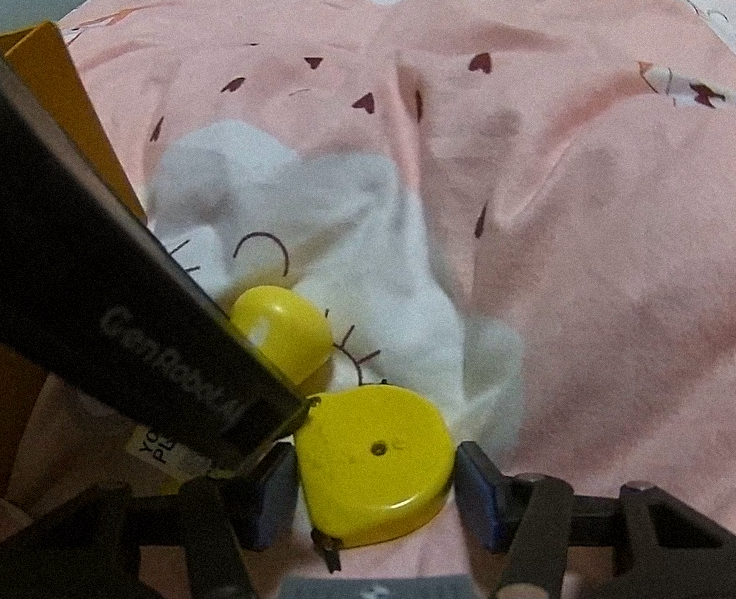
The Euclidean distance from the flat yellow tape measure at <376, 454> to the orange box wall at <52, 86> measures 171 millimeters.
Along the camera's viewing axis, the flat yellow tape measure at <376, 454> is 136 millimeters out.
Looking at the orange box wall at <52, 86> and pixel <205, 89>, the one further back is pixel <205, 89>.
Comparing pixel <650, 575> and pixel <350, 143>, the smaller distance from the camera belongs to pixel <650, 575>.
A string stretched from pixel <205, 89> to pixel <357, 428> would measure 187 millimeters.
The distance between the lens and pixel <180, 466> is 153 millimeters.
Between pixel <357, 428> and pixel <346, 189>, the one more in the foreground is pixel <357, 428>.
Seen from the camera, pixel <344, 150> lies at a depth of 199 millimeters.
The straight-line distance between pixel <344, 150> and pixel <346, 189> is 17 millimeters.
